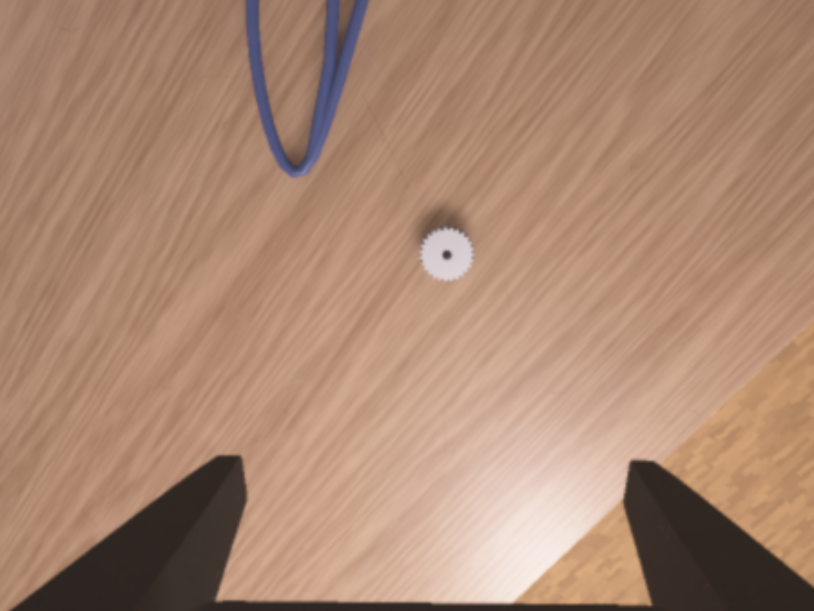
- Please report the distance between the fingertips and the gear seen at [450, 261]. Tell me briefly.
- It's 11 inches.
- Sideways distance, fingertips to point [281, 506]? Tell me briefly.
- 4 inches left, more or less.
- Looking at the wrist feed, should the fingers be moved up or down to point at point [281, 506]? Tell me briefly.
- That's a move down.
- I need to know whether point [698, 316] is less than 7 inches from the hand's fingertips. True or false?
- False.
- What distance is point [281, 506] from the camera at? Tell me briefly.
- Point [281, 506] sits about 19 inches away.
